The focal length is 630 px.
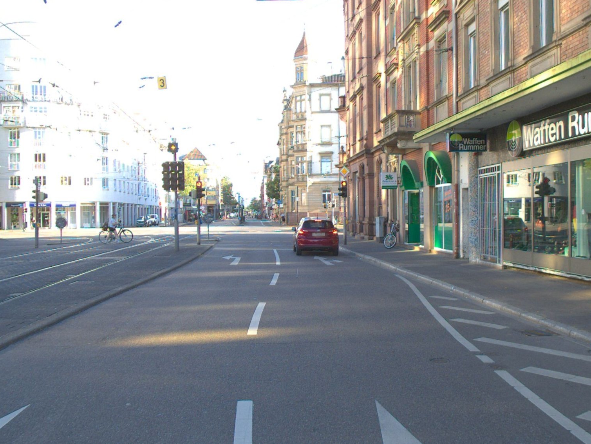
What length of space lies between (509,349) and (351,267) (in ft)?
39.9

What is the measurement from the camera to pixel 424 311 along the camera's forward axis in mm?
10294

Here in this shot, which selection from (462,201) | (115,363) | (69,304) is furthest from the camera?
(462,201)

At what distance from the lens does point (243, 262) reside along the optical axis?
21387 mm

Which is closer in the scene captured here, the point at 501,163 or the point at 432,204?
the point at 501,163

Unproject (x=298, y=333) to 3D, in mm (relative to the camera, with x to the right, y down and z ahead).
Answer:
(37, 1407, 8438)

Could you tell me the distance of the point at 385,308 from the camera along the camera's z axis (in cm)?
1048

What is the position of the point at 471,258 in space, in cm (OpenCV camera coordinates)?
(524, 104, 1864)

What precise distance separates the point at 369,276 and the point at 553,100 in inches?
245

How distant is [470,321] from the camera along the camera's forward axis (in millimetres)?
9306

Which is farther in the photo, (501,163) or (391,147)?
(391,147)

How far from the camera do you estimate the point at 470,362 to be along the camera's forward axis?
6.66 m

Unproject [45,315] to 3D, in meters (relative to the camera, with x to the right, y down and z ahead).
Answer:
(-3.65, 1.30, 9.39)

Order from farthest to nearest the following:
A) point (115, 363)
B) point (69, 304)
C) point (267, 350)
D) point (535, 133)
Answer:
point (535, 133) > point (69, 304) > point (267, 350) > point (115, 363)

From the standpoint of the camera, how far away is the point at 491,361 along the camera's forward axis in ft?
22.1

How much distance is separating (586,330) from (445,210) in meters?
14.4

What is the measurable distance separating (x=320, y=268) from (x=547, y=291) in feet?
27.0

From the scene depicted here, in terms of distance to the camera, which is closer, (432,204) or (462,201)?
(462,201)

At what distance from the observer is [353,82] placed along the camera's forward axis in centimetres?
3958

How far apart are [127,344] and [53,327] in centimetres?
168

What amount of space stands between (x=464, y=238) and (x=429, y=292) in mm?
8108

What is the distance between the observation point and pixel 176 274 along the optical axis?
16.8 m

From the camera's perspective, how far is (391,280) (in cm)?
1544
